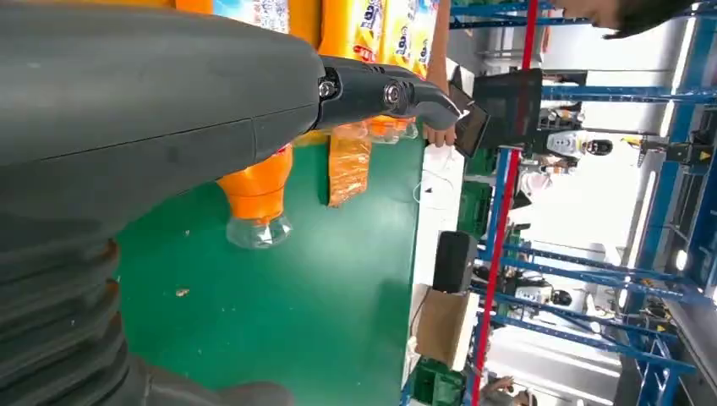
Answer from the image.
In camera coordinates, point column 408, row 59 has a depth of 559 millimeters.
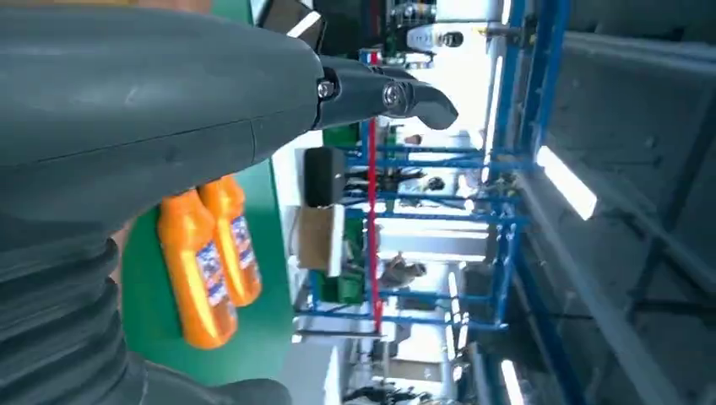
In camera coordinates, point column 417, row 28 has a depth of 3511 millimeters.
